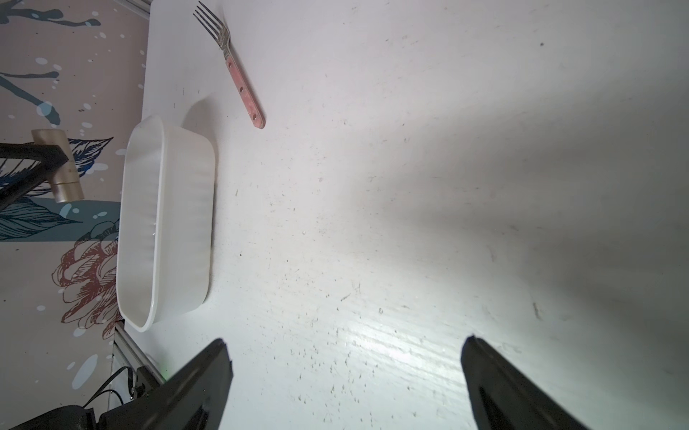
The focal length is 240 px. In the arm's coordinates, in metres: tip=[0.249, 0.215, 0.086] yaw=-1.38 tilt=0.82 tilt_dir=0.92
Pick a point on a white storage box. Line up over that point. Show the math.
White storage box: pixel (166, 218)
Spot straight below the gripper: (417, 308)
Offset right in the picture ≈ -0.259 m
Offset up in the picture ≈ 0.062 m
Picture right, in the arm's axes = (cos(yaw), sin(yaw)) = (cos(-1.38), sin(-1.38)) = (0.190, -0.982)
Picture up, in the arm's axes = (-sin(yaw), cos(yaw)) = (0.982, 0.190)
Move = offset right × picture right + offset up × picture up = -0.259 × (0.190, -0.982) + 0.062 × (0.982, 0.190) = (0.012, 0.266) m
Target = tip + move = (0.249, 0.215) + (0.012, 0.266) = (0.261, 0.481) m
Length of the move = √(0.012² + 0.266²) = 0.266 m
Already lined up (within 0.02 m)? 0.266 ≥ 0.02, so no
